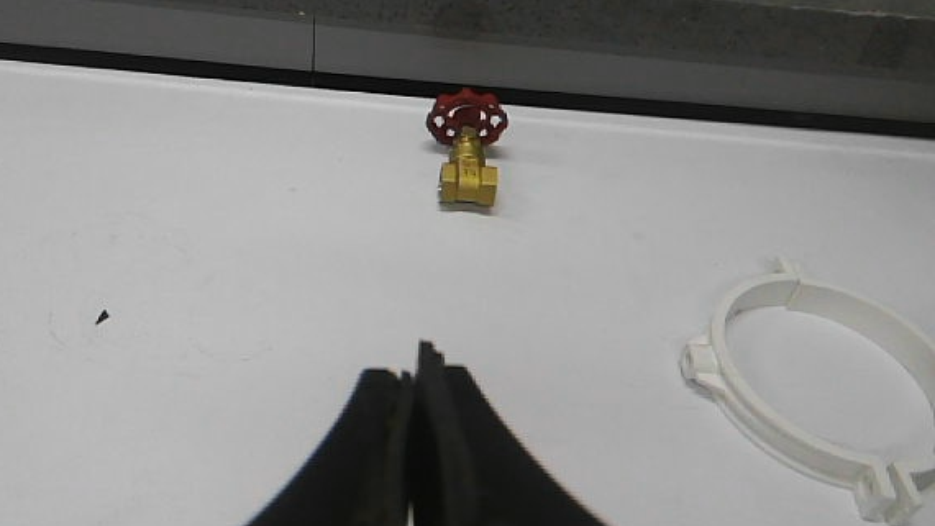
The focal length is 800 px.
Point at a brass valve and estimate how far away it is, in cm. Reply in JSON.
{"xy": [466, 120], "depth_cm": 51.3}
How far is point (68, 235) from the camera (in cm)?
44.7
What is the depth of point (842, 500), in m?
0.365
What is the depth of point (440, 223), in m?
0.482
